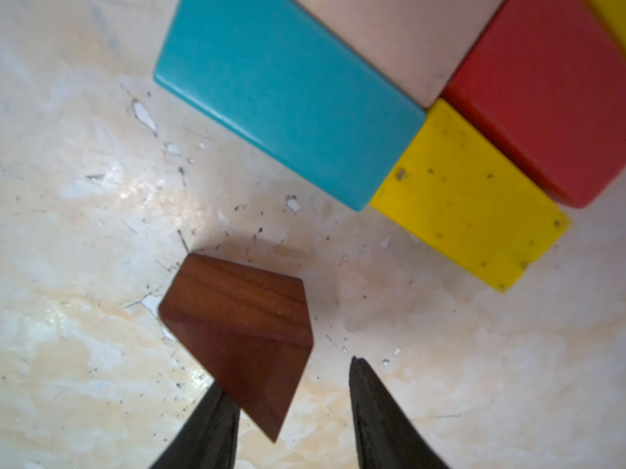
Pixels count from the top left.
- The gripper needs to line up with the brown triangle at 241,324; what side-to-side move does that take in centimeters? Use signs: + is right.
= -1.6
